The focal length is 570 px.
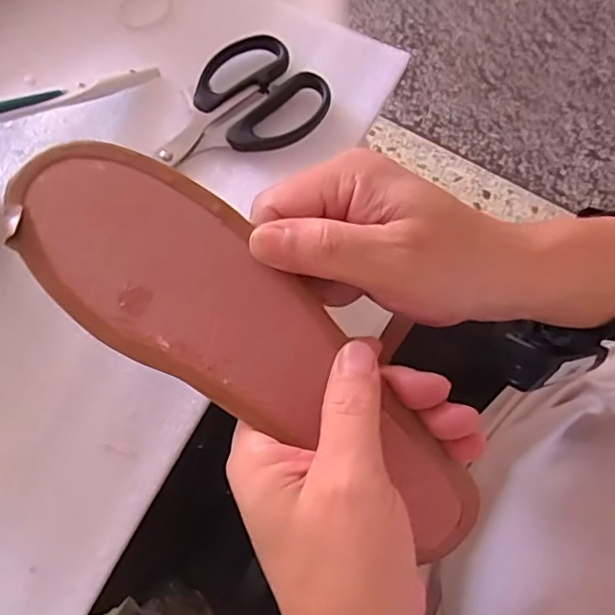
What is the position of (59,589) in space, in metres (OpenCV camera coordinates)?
(-0.117, 0.132, 0.251)

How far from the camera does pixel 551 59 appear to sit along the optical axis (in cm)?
133.5

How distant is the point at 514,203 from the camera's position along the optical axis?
1.187 metres

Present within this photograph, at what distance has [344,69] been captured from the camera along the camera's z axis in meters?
0.385

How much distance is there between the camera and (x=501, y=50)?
134.2 cm

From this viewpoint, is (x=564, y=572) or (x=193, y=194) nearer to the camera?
(x=193, y=194)

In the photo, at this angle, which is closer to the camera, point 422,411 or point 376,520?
point 376,520

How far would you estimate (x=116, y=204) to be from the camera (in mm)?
243

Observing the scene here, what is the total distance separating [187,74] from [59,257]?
0.624ft

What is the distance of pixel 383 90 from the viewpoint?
387mm

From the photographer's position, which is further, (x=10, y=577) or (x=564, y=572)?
(x=564, y=572)

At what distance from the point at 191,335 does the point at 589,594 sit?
9.00 inches

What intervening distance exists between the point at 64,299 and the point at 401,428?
0.151 m

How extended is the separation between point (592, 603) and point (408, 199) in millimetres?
212

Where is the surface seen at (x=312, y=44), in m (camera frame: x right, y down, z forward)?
(0.001, -0.170, 0.391)

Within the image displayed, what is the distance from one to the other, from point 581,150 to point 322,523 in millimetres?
1250

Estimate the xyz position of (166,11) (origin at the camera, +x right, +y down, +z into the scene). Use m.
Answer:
(-0.097, -0.198, 0.398)

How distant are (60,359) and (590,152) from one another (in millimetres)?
1238

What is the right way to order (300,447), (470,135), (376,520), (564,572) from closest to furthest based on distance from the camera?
(376,520), (300,447), (564,572), (470,135)

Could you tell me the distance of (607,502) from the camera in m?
0.304

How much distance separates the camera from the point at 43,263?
0.763 feet

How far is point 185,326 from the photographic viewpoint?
9.30 inches

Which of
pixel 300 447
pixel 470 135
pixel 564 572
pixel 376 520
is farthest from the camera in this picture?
pixel 470 135
